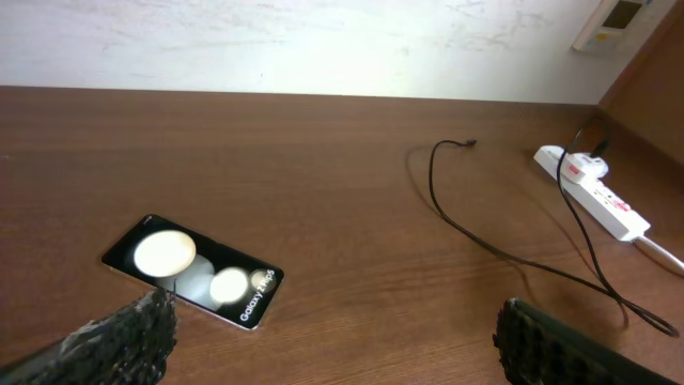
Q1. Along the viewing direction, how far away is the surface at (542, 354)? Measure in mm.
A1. 79

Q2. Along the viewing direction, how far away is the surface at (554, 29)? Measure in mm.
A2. 726

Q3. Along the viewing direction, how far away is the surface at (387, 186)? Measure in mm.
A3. 508

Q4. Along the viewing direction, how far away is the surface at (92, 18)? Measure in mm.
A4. 461

